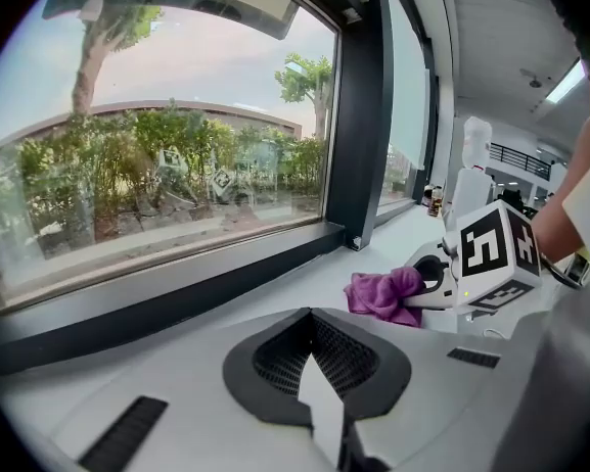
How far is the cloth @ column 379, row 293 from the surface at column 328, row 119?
40.7 cm

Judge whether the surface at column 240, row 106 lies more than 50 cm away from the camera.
no

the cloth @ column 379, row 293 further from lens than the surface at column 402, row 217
no

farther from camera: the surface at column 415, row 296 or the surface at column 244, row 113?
the surface at column 244, row 113

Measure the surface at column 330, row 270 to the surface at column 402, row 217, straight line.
73.3 cm

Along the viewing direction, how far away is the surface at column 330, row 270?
30.0 cm

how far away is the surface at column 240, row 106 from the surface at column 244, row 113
1.4 cm

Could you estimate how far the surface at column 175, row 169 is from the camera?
18.7 cm

